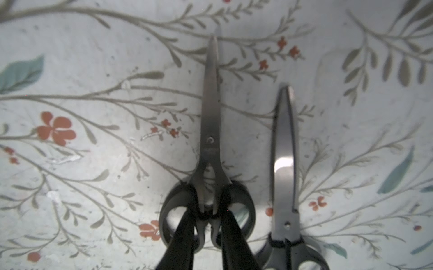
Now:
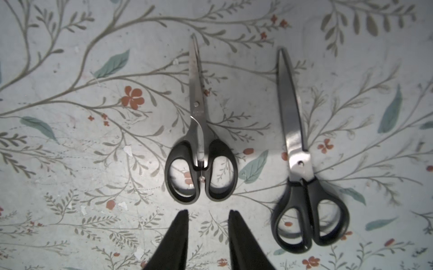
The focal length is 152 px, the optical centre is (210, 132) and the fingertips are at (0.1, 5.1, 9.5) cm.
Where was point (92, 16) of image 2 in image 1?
out of view
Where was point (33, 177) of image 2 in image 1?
out of view
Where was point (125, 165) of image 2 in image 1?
[52, 213]
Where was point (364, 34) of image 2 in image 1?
[392, 82]
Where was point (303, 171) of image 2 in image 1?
[289, 232]
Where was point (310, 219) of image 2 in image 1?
out of view
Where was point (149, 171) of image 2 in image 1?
[89, 221]
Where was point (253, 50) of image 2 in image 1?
[246, 84]
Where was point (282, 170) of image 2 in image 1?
[263, 225]
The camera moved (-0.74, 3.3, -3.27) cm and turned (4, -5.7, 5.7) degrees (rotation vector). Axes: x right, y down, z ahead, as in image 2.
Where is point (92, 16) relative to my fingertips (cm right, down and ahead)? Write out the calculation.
Match in image 1: out of view, so can't triangulate
Estimated depth ≈ 9.2 cm
Right of the camera ≈ -7.1 cm
Down from the camera ≈ -6.5 cm
From the fingertips = (right, down, depth) − fingertips = (-7.1, -6.5, 9.2) − (0.1, 5.1, 9.5) = (-7.2, -11.6, -0.3) cm
Between the fingers? no
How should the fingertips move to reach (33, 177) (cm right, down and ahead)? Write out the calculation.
Match in image 1: out of view, so can't triangulate
Estimated depth ≈ 12.5 cm
Right of the camera ≈ -14.6 cm
Down from the camera ≈ 3.5 cm
From the fingertips = (right, down, depth) − fingertips = (-14.6, 3.5, 12.5) − (0.1, 5.1, 9.5) = (-14.7, -1.6, 3.0) cm
Between the fingers? no
